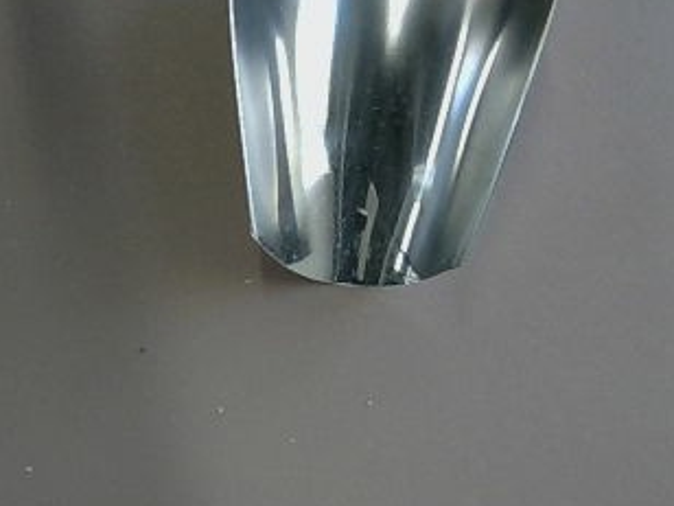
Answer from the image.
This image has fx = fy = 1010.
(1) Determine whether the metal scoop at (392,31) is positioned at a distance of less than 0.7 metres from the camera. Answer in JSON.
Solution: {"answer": true}
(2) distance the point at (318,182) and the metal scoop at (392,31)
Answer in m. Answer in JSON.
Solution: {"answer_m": 0.051}
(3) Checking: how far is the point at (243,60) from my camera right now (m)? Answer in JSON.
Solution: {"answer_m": 0.309}
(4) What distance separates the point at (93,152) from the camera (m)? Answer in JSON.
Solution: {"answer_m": 0.337}
